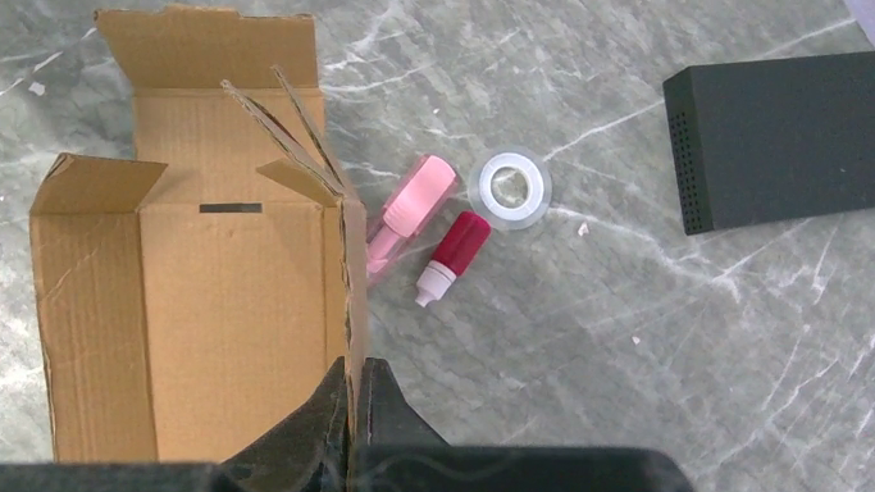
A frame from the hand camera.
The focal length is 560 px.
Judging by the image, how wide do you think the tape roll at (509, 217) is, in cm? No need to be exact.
5 centimetres
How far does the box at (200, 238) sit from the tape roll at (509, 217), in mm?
172 millimetres
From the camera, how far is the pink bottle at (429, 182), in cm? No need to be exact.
31 centimetres
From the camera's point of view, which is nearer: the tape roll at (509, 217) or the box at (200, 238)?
the box
